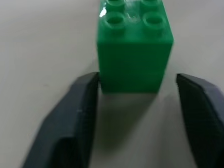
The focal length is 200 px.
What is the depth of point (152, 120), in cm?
9.6
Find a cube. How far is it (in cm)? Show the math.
Location: (134, 46)
Opposite edges: (96, 43), (172, 44)
Size in the image = √((172 - 96)² + (44 - 43)²) = 76 px
Actual size ≈ 3.1 cm
Distance from the camera = focal length × actual size / size in the image = 200 × 3.1 / 76 = 8.2 cm
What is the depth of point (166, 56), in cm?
8.6
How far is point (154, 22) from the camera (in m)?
0.09
